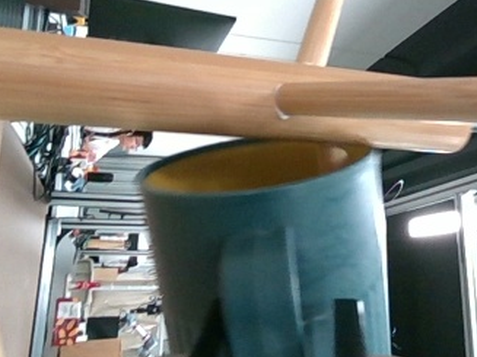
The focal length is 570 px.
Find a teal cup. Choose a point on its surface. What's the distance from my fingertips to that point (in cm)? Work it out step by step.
Where the fingertips would meet: at (287, 328), depth ≈ 16.4 cm
Teal cup: at (267, 226), depth ≈ 13.9 cm
Ahead = object depth - fingertip depth = 13.9 - 16.4 = -2.5 cm
Right of the fingertips ≈ -0.3 cm
Down from the fingertips ≈ -3.5 cm
Total distance = sqrt(ahead^2 + right^2 + down^2) = sqrt((-2.5)^2 + (-0.3)^2 + (-3.5)^2) = 4.3 cm
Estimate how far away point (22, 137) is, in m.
1.244
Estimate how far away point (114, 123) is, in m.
0.150
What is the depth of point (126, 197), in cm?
185.2
